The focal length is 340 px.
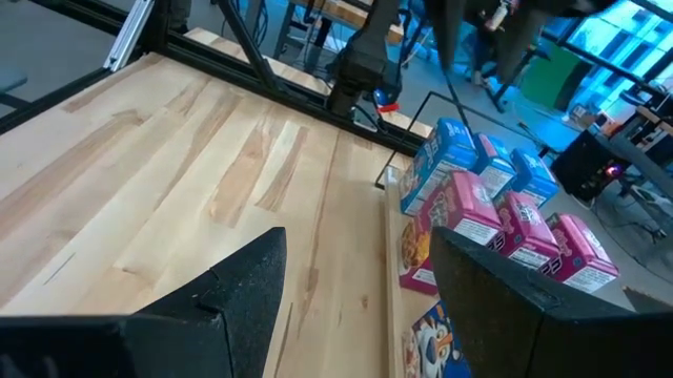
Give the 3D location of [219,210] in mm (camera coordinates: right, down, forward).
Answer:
(-140, 30, 416)

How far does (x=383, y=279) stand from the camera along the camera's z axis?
17.07 inches

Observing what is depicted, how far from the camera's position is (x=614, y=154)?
9.011 feet

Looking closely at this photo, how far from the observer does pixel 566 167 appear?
3.087m

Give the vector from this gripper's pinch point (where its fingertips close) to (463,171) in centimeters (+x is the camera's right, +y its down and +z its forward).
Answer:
(12.3, -3.4, 24.5)

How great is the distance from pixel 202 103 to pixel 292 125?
157 mm

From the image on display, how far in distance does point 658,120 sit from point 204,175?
12.752 ft

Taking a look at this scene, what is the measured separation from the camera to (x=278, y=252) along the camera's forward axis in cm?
9.2

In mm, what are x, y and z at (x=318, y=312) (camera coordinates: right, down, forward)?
(-17, 135, 366)

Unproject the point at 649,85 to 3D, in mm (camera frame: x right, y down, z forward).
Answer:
(3185, -1015, 3415)

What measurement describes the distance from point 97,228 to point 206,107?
28.2cm

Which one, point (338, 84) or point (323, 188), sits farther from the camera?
point (338, 84)

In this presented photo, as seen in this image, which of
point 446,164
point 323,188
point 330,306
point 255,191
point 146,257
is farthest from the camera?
point 323,188

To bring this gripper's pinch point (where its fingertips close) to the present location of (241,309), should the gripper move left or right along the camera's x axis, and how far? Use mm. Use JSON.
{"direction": "left", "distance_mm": 29}

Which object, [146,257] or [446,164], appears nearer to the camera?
[146,257]

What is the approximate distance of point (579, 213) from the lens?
2744mm

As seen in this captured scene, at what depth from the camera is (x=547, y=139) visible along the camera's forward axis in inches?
136.30

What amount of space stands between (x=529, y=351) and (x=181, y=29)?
0.766 meters

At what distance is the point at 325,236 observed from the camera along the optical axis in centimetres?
45.1

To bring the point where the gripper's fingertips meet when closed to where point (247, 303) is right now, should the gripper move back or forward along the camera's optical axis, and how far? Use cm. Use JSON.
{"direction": "back", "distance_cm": 3.9}

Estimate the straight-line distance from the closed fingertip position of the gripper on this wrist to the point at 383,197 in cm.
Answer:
46.0

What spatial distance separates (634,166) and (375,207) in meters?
3.322

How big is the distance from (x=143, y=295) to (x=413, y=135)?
1.912ft

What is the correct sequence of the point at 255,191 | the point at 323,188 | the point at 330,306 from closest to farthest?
1. the point at 330,306
2. the point at 255,191
3. the point at 323,188

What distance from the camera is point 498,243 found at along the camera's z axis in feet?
1.130

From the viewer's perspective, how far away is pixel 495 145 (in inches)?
17.57

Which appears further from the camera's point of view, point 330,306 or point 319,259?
point 319,259
